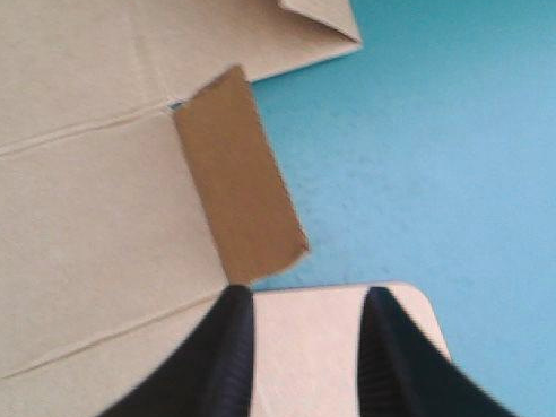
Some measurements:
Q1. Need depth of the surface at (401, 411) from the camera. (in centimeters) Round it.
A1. 8 cm.

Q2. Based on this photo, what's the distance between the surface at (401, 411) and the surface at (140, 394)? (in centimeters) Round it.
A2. 4 cm.

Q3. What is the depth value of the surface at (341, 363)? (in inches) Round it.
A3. 11 in.

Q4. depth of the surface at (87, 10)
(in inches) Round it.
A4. 11 in.

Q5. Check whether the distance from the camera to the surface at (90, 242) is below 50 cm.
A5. Yes.

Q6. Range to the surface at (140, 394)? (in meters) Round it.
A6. 0.08 m.

